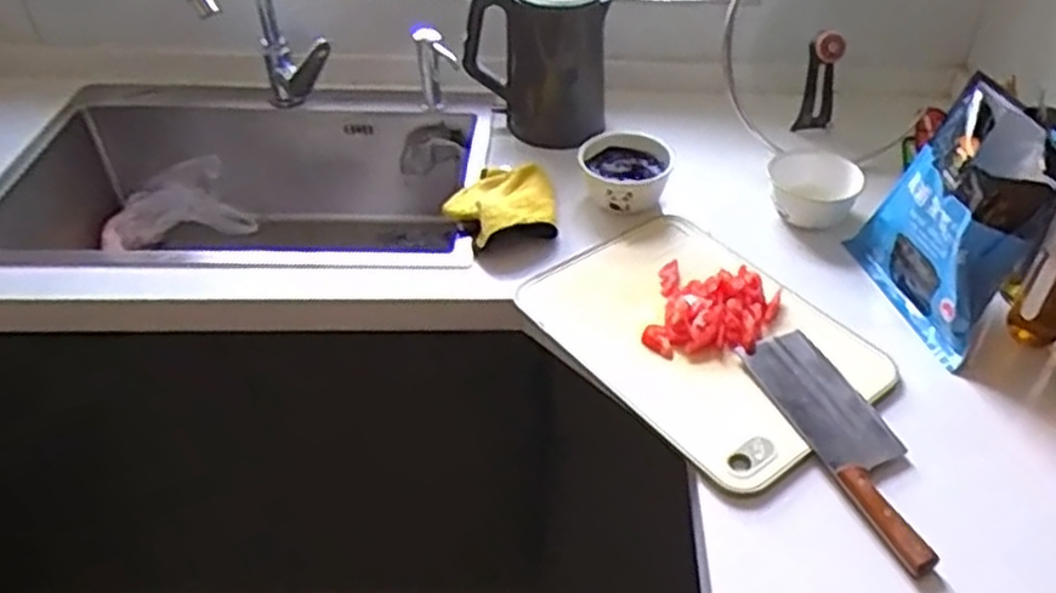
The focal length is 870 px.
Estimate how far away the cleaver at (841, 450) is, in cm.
90.0
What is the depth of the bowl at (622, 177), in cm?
121.2
